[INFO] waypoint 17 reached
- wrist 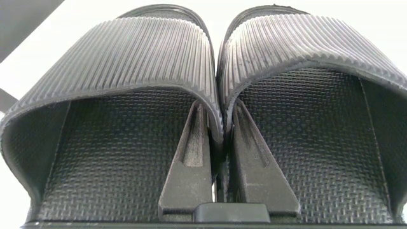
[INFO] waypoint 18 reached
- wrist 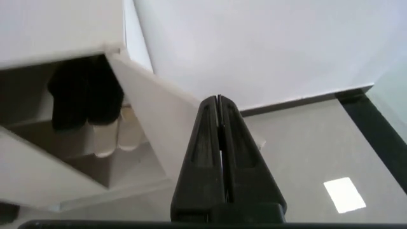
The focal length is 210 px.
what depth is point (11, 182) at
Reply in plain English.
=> The camera is separated from point (11, 182) by 0.622 m.
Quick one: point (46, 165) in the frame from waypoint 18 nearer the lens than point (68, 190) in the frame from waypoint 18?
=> yep
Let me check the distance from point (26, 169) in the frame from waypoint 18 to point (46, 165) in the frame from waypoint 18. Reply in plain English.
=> Measured point to point, point (26, 169) in the frame from waypoint 18 and point (46, 165) in the frame from waypoint 18 are 0.059 m apart.
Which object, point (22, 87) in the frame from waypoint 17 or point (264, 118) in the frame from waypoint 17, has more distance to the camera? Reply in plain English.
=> As for point (22, 87) in the frame from waypoint 17 and point (264, 118) in the frame from waypoint 17, the farther away is point (22, 87) in the frame from waypoint 17.
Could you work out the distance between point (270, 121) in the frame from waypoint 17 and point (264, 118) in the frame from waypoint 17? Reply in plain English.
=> Measured point to point, point (270, 121) in the frame from waypoint 17 and point (264, 118) in the frame from waypoint 17 are 0.004 m apart.
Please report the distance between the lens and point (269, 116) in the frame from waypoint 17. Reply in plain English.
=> The camera sees point (269, 116) in the frame from waypoint 17 at a depth of 0.117 m.
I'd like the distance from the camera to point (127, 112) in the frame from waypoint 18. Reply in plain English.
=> The estimated depth of point (127, 112) in the frame from waypoint 18 from the camera is 0.728 m.
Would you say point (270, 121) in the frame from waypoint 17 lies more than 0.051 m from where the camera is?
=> yep
